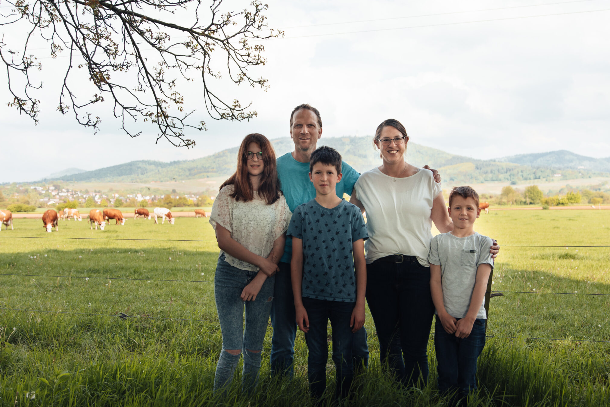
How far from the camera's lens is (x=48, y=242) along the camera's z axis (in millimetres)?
18832

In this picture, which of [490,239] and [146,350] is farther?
[146,350]

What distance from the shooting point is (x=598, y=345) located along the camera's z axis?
4.64 metres

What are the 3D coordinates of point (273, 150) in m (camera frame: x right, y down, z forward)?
(-0.21, -0.35, 2.92)

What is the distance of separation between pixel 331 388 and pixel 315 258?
89 centimetres

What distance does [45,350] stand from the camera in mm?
4036

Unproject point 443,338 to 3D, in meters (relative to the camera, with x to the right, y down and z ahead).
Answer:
(0.86, 0.83, 2.76)

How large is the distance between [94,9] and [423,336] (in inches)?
158

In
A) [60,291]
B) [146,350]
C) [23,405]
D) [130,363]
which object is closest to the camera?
[23,405]

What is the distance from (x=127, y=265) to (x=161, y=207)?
82.7 feet

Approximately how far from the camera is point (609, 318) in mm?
6168

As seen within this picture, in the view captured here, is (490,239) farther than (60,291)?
No

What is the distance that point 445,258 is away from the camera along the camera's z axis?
108 inches

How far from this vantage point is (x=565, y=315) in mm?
6310

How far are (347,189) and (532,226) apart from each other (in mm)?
25866

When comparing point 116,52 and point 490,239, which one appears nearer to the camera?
point 490,239

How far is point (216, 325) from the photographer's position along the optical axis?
5.26 meters

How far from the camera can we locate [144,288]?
8167 mm

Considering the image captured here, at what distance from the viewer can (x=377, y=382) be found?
9.51 ft

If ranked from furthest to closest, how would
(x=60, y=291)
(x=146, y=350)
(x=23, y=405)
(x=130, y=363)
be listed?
(x=60, y=291), (x=146, y=350), (x=130, y=363), (x=23, y=405)

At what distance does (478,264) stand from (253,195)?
4.81 feet

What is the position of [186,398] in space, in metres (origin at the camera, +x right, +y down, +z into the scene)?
(-0.71, 1.18, 2.75)

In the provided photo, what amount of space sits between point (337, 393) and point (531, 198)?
47.2 m
